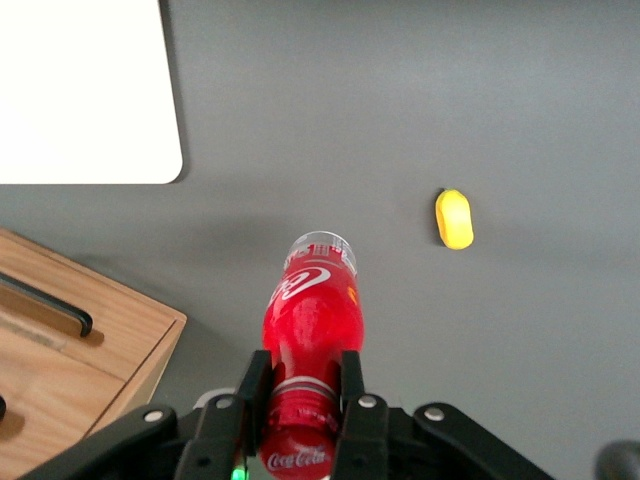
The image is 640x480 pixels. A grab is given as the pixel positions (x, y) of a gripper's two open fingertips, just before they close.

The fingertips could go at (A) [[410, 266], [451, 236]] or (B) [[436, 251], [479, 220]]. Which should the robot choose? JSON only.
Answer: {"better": "B", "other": "finger_hits_object"}

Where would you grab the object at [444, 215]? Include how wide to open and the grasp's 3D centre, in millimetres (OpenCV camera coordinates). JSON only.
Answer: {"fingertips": [[430, 221], [472, 213]], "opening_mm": 59, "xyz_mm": [177, -32, 538]}

